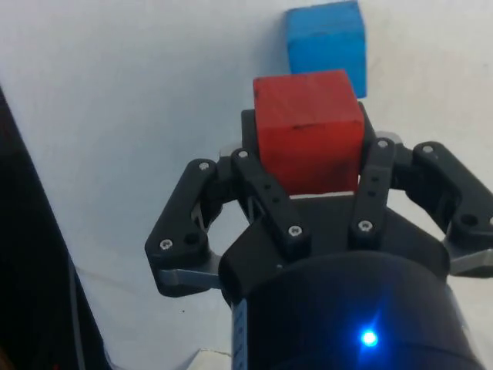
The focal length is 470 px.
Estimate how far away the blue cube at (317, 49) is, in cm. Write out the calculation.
Actual span ≈ 4.9 cm
Edges: (287, 50), (366, 49)
Apparent span = √((366 - 287)² + (50 - 49)²) = 79 px
Distance = focal length · actual span / apparent span = 470 · 4.9 / 79 = 29.2 cm
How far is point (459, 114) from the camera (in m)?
0.38
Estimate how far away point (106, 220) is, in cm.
49.3
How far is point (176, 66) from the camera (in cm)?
37.0
